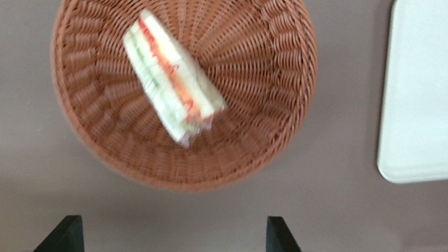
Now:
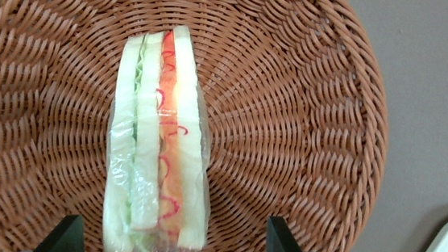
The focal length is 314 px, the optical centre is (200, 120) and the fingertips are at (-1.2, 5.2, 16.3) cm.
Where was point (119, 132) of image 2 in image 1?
[149, 87]
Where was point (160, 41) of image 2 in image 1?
[139, 27]
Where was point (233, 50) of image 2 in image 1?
[180, 0]
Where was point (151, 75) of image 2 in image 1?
[145, 50]
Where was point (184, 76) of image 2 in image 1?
[160, 38]
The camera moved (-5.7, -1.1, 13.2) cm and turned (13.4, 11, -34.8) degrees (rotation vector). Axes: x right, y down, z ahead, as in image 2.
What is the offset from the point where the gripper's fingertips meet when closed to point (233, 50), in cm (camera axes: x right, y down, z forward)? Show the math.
Same point in image 1: (180, 0)
Lens distortion: small
With the camera's turn undone = (180, 0) rotated by (-13.4, -11, 34.8) degrees = (173, 66)
Disparity in x = 173 - 233 = -60 px
Pixels from centre = 173 - 200 = -27 px
Depth = (focal length * move right - pixels from centre * move ahead) / disparity = (314 * (-5.7) - (-27) * 13.2) / (-60) = (-1789.8 - (-356.4)) / (-60) = -1433.4 / (-60) = 23.9 cm
Right of the camera = (x - centre x) * depth / focal length = (233 - 200) * 23.9 / 314 = 2.5 cm
Down from the camera = (y - centre y) * depth / focal length = (50 - 120) * 23.9 / 314 = -5.3 cm
Offset = (right, down, depth) - fingertips = (2.5, -5.3, 23.9) - (-1.2, 5.2, 16.3) = (3.7, -10.5, 7.6) cm
Is that point where the fingertips would close? no
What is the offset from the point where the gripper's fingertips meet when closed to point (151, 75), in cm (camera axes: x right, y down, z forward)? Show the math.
Same point in image 1: (145, 50)
Lens distortion: small
With the camera's turn undone = (145, 50) rotated by (-13.4, -11, 34.8) degrees = (116, 82)
Disparity in x = 116 - 151 = -35 px
Pixels from centre = 116 - 200 = -84 px
Depth = (focal length * move right - pixels from centre * move ahead) / disparity = (314 * (-5.7) - (-84) * 13.2) / (-35) = (-1789.8 - (-1108.8)) / (-35) = -681 / (-35) = 19.5 cm
Right of the camera = (x - centre x) * depth / focal length = (151 - 200) * 19.5 / 314 = -3.0 cm
Down from the camera = (y - centre y) * depth / focal length = (75 - 120) * 19.5 / 314 = -2.8 cm
Offset = (right, down, depth) - fingertips = (-3.0, -2.8, 19.5) - (-1.2, 5.2, 16.3) = (-1.8, -8.0, 3.2) cm
Is that point where the fingertips would close? no
